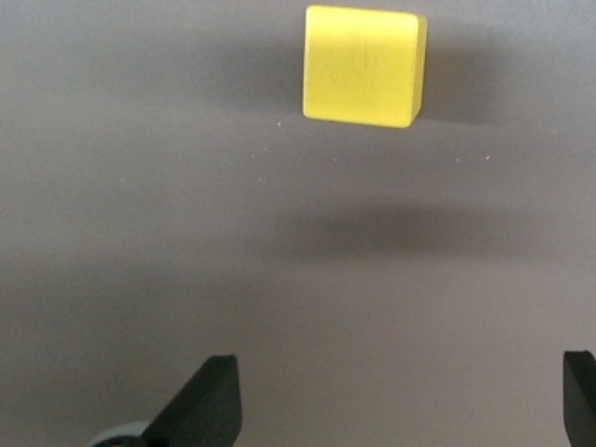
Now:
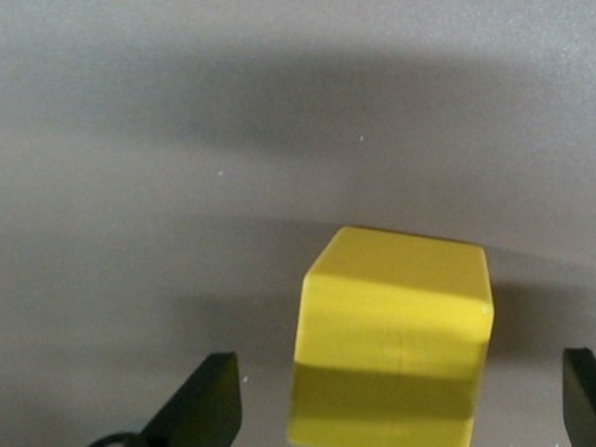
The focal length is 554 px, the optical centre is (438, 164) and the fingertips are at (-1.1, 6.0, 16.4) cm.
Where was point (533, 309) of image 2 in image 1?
[469, 68]
